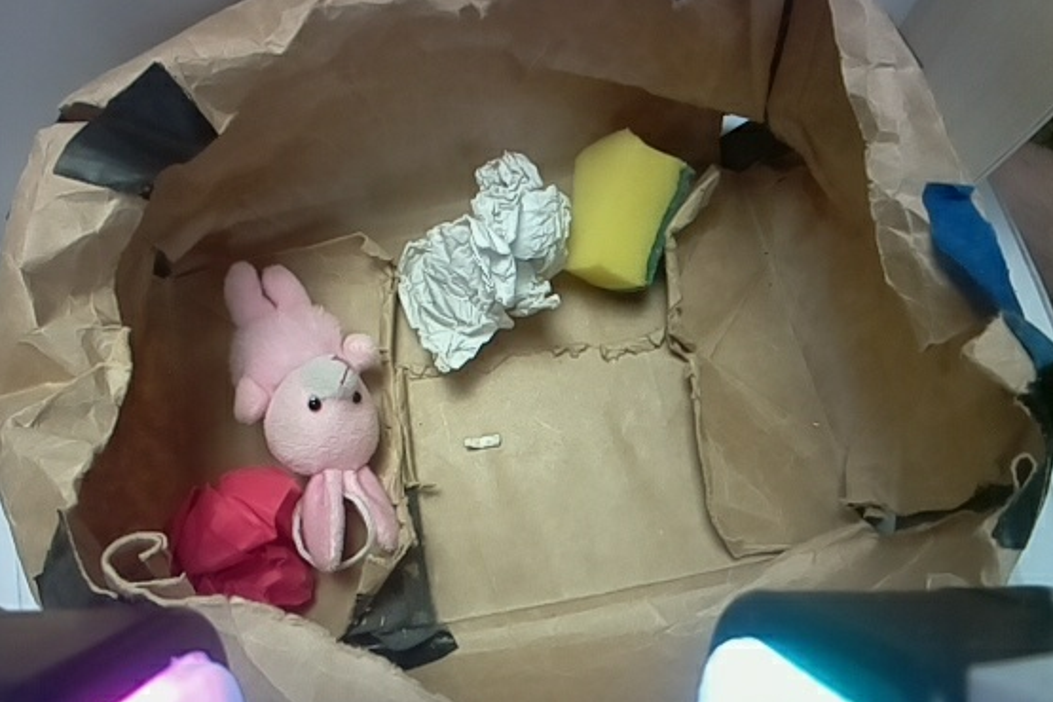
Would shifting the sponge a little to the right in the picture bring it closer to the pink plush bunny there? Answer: No
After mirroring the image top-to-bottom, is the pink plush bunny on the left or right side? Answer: Left
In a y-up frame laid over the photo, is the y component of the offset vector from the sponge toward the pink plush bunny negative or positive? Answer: Negative
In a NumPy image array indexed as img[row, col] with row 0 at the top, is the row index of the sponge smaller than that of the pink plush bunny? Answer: Yes
